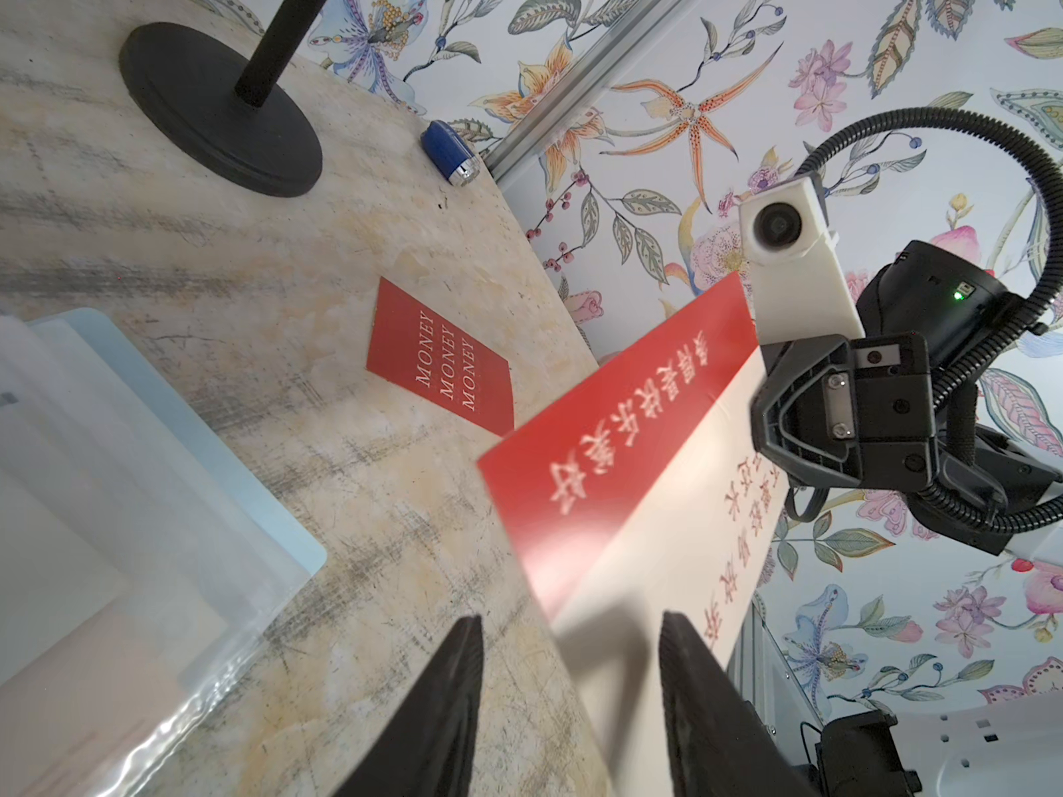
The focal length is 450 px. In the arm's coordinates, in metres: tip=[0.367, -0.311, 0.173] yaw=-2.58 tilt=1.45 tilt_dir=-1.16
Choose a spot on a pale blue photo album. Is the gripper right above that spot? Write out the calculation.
Pale blue photo album: at (150, 386)
Where the gripper would land: (575, 641)
Offset right in the picture ≈ -0.102 m
Offset up in the picture ≈ 0.112 m
Picture right, in the arm's axes = (cos(yaw), sin(yaw)) = (cos(-2.58), sin(-2.58)) = (-0.846, -0.533)
Picture up, in the arm's axes = (-sin(yaw), cos(yaw)) = (0.533, -0.846)
Move = offset right × picture right + offset up × picture up = -0.102 × (-0.846, -0.533) + 0.112 × (0.533, -0.846) = (0.146, -0.040) m
Goal = tip + move = (0.367, -0.311) + (0.146, -0.040) = (0.513, -0.351) m
Length of the move = √(0.146² + (-0.040)²) = 0.151 m
Lined up (within 0.02 m)? 0.151 ≥ 0.02, so no
